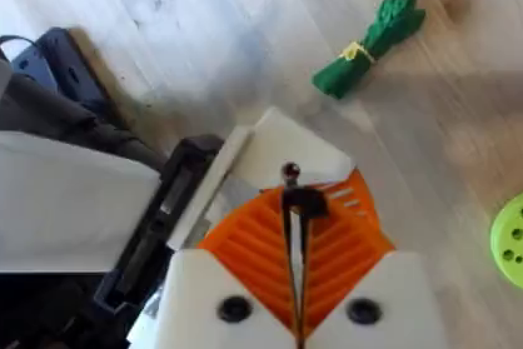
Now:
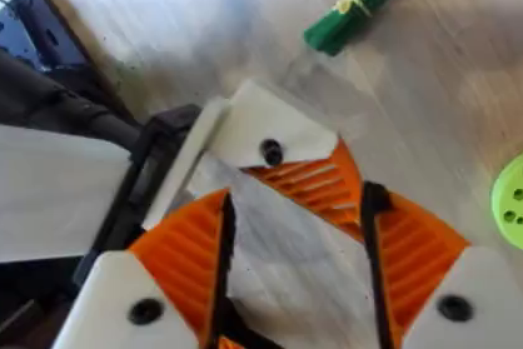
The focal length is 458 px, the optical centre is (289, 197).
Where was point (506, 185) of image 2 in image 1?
[504, 225]
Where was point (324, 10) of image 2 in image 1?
[331, 59]
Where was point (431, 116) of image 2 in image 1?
[430, 158]
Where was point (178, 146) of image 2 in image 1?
[206, 167]
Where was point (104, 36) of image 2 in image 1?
[123, 76]
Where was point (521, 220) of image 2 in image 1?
[519, 259]
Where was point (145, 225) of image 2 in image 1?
[170, 245]
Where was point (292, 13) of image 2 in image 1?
[301, 59]
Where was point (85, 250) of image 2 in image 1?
[110, 267]
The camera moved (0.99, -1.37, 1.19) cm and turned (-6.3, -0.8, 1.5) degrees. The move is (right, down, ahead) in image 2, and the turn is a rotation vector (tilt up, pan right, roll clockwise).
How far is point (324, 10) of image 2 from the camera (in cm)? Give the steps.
Same point in image 1: (331, 59)
Lens distortion: small
Corrected for the turn = (331, 59) rotated by (6.3, 0.8, -1.5) degrees = (335, 1)
Parallax in x = 335 - 324 = 11 px
Pixels from centre = 335 - 289 = 46 px
Depth = (focal length · move right - pixels from centre · move ahead) / parallax = (458 · 0.99 - 46 · 1.19) / 11 = (453.42 - 54.74) / 11 = 398.68 / 11 = 36.2 cm
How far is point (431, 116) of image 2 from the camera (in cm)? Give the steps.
Same point in image 1: (430, 158)
Lens distortion: small
Corrected for the turn = (430, 158) rotated by (6.3, 0.8, -1.5) degrees = (438, 102)
Parallax in y = 102 - 116 = -14 px
Pixels from centre = 102 - 197 = -95 px
Depth = (focal length · move down - pixels from centre · move ahead) / parallax = (458 · (-1.37) - (-95) · 1.19) / (-14) = (-627.46 - (-113.05)) / (-14) = -514.41 / (-14) = 36.7 cm
